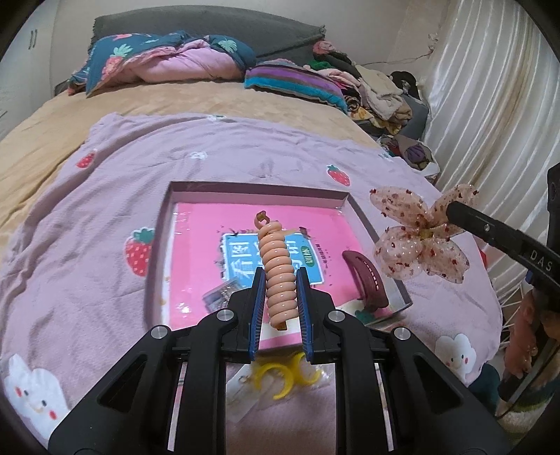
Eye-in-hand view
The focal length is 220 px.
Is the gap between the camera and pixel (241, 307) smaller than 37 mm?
no
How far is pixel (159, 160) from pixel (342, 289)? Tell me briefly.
Around 380 mm.
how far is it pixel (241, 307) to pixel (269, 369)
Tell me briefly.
Close to 131 mm.
